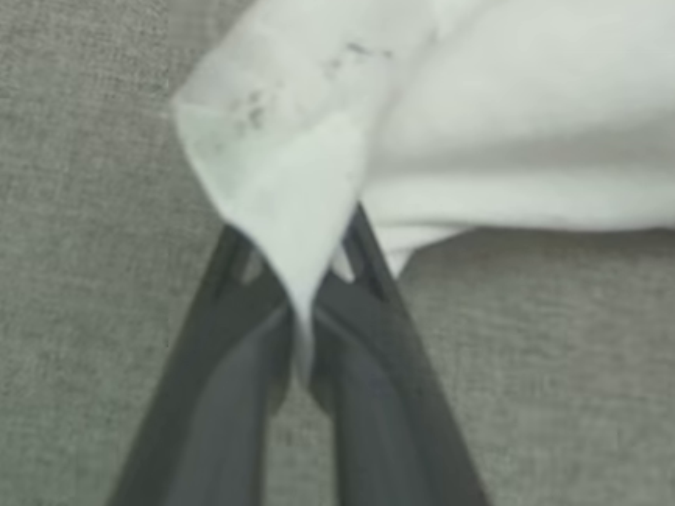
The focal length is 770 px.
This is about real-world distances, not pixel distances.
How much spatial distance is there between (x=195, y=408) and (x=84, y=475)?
0.209ft

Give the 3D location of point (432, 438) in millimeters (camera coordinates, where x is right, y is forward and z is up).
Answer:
(8, 70, -16)

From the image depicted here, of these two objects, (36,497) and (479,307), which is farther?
(479,307)

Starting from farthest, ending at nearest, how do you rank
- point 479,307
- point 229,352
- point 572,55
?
point 479,307 > point 572,55 > point 229,352

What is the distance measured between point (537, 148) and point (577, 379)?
4.8 cm

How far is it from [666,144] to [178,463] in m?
0.100

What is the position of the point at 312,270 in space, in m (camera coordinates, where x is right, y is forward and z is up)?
(-0.003, 0.080, -0.002)

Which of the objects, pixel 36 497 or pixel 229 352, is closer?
pixel 229 352

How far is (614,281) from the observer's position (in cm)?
15.5

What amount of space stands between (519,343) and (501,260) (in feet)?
0.050

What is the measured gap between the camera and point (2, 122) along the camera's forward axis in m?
0.130

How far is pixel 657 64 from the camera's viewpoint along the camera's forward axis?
11.7 cm

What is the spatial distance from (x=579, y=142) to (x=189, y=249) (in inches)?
2.64

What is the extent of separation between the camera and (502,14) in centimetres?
11.3

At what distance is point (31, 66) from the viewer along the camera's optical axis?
0.441 ft

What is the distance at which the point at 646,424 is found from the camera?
0.150 metres

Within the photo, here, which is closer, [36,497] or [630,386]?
[36,497]

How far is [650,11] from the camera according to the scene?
0.116 m

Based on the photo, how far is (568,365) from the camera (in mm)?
148

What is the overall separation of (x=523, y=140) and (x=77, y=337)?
7.8 cm

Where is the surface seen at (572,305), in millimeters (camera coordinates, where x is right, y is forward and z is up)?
(44, 151, -9)

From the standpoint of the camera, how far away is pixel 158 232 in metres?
0.133

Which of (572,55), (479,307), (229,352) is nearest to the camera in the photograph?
(229,352)
